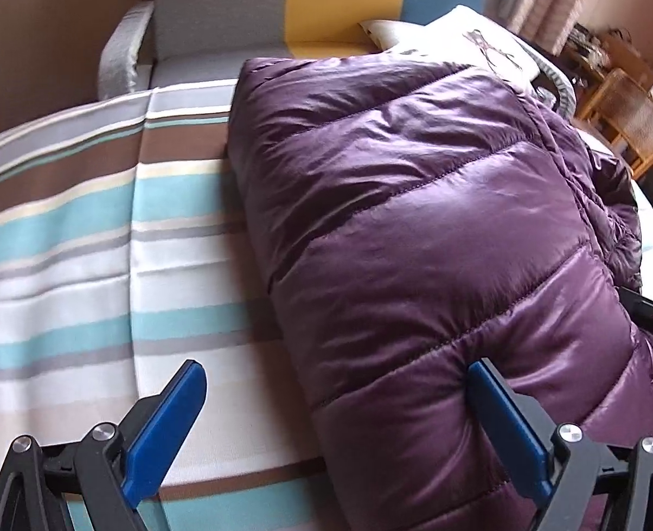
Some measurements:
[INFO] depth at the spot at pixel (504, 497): 8.3 centimetres
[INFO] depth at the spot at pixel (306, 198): 15.0 centimetres
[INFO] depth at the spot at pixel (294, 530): 11.8 centimetres
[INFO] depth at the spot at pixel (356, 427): 10.9 centimetres
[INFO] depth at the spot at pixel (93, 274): 16.6 centimetres
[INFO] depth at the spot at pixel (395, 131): 16.2 centimetres
